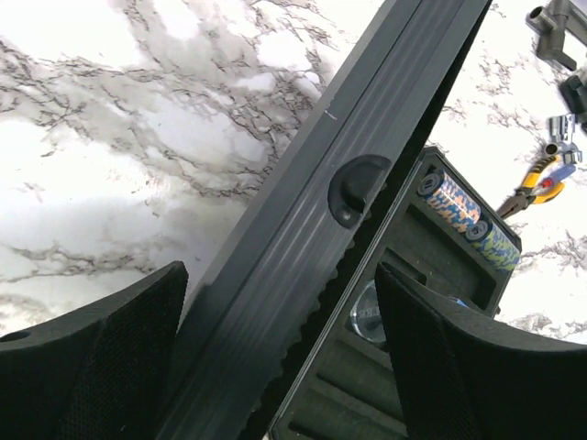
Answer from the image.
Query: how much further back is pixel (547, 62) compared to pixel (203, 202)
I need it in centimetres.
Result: 21.8 cm
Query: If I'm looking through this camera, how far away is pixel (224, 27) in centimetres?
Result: 33.0 cm
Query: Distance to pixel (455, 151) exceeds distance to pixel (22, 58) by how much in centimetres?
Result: 20.3 cm
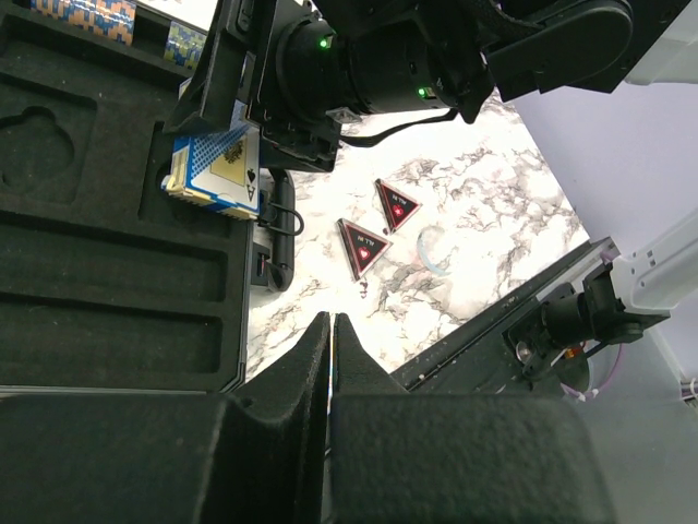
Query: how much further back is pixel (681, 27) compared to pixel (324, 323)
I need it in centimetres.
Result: 4.6 cm
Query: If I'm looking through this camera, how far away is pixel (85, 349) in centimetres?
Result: 27.6 cm
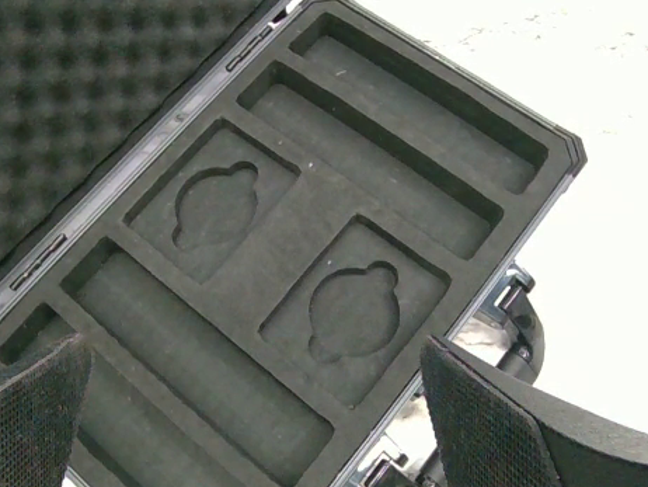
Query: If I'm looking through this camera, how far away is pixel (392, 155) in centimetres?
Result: 35.3 cm
